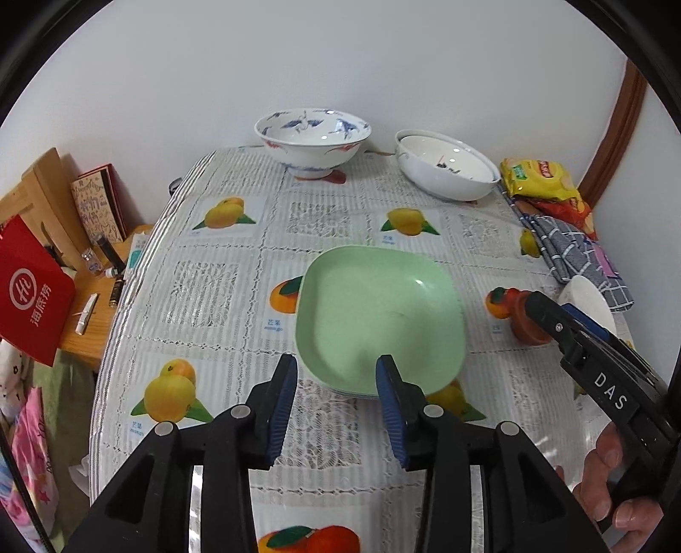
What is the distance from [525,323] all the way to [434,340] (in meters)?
0.119

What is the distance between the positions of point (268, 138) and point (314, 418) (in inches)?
13.29

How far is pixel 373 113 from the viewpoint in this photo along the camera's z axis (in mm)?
408

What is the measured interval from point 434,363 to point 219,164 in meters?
0.457

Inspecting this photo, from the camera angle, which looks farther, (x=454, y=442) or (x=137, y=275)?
(x=137, y=275)

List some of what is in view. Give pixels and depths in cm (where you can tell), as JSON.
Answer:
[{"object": "white bowl", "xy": [447, 170]}, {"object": "desk", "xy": [213, 298], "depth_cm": 25.0}, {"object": "blue-patterned bowl", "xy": [313, 141]}]

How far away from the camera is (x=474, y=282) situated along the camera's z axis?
11.67 inches

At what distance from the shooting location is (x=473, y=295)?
28.4 cm

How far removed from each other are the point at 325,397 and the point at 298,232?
197mm

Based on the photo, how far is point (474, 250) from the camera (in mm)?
330

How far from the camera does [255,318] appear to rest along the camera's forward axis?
9.56 inches

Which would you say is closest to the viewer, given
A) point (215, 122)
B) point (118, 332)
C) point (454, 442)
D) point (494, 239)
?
point (454, 442)

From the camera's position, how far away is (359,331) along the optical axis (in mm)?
234

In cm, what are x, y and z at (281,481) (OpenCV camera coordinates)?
(-4.2, 14.5, 16.4)

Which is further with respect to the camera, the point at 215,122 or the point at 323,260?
the point at 215,122

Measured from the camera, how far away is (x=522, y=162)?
402mm

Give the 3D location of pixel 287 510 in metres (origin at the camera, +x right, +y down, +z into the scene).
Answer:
(-0.037, 0.166, 0.150)

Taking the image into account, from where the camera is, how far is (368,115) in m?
0.412
